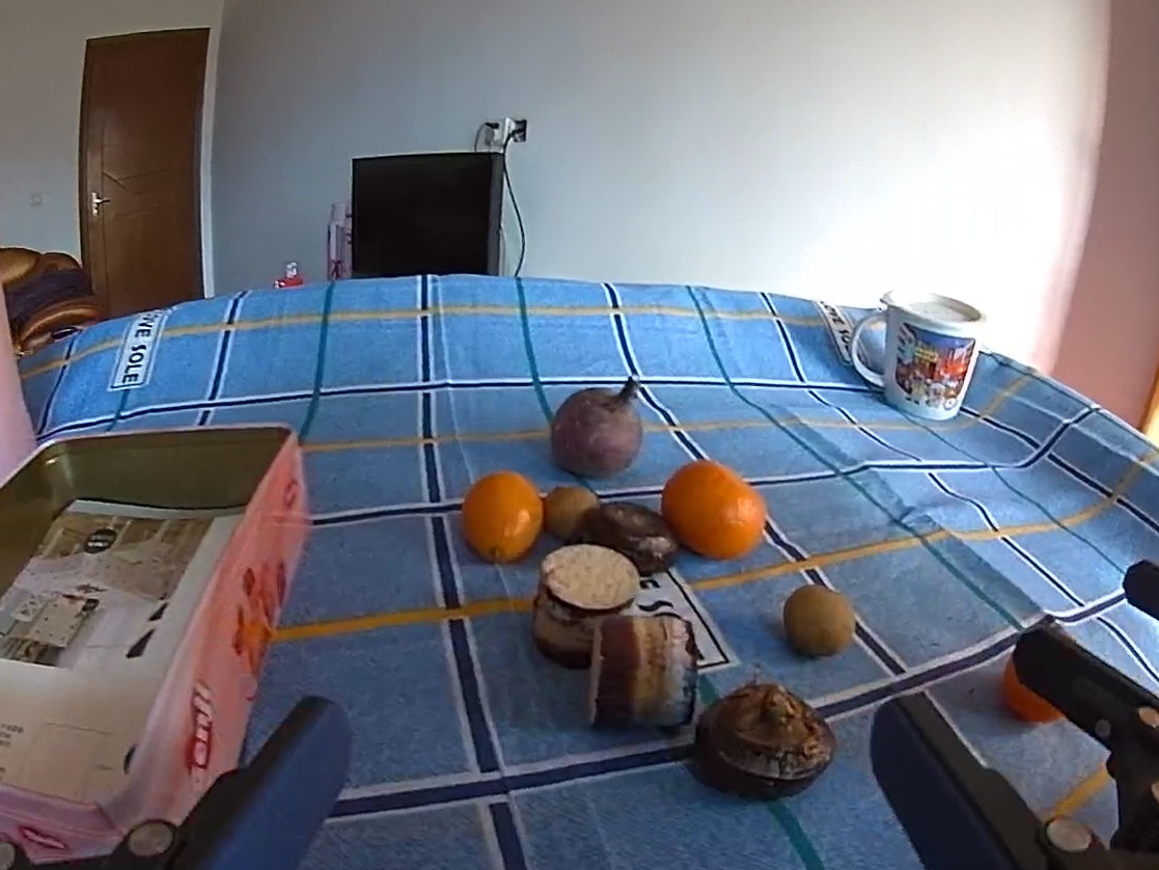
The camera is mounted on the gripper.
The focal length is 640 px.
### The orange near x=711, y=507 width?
approx. 4.6 cm

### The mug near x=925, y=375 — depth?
approx. 48.6 cm

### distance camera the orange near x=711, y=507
approx. 26.3 cm

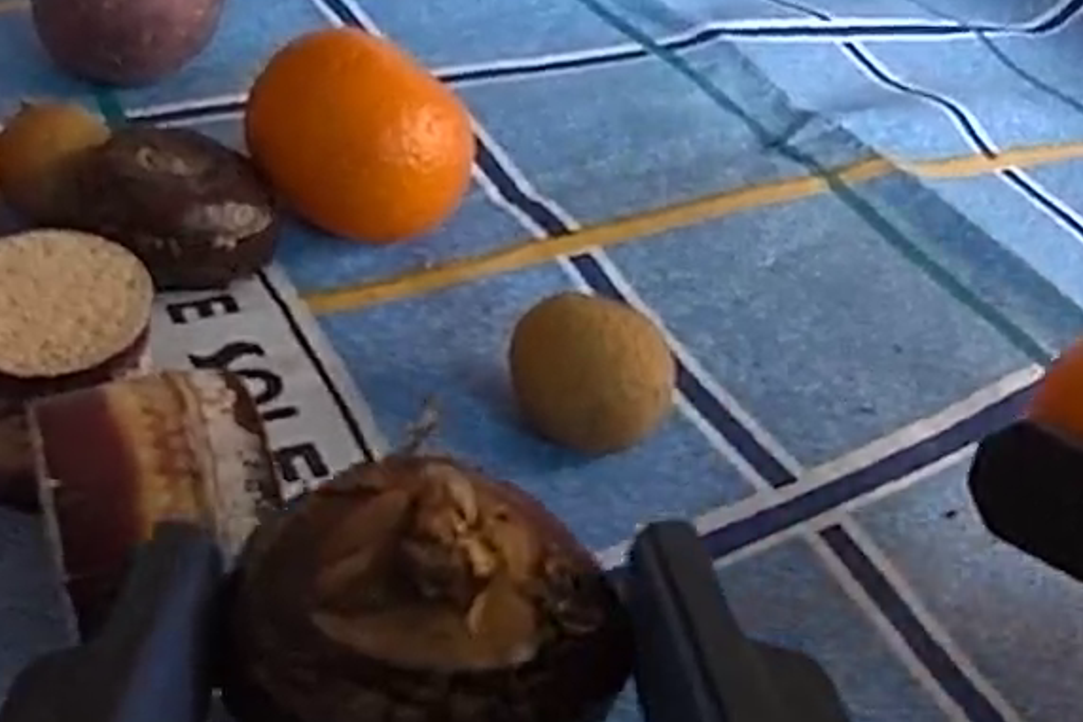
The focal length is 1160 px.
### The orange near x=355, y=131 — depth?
approx. 21.8 cm

